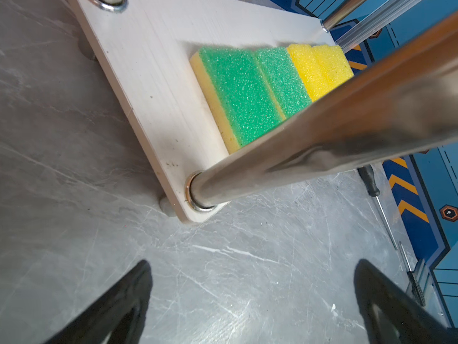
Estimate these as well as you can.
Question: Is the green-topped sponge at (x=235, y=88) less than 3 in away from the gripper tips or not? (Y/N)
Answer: N

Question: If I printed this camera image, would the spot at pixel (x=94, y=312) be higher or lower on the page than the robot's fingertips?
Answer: lower

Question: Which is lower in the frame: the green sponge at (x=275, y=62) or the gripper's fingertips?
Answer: the gripper's fingertips

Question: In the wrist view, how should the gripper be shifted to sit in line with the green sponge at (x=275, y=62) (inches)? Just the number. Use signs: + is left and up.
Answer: (-1.1, 2.5)

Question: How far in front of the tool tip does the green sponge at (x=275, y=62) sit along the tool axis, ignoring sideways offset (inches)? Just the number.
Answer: 8.3

